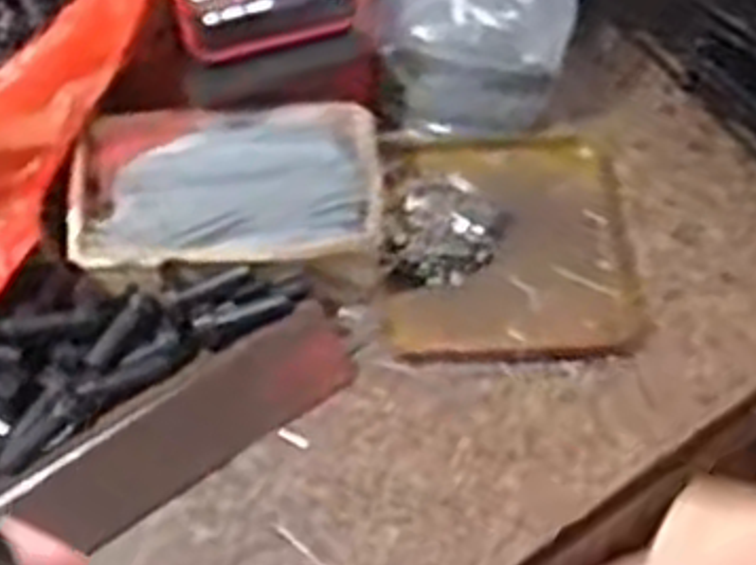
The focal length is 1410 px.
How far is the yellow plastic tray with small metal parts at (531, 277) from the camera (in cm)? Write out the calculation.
Edges: (378, 301), (644, 301)
Actual span ≈ 11.3 cm
Apparent span = 644 - 378 = 266 px
Distance from the camera = focal length * actual span / apparent span = 1410 * 11.3 / 266 = 59.9 cm
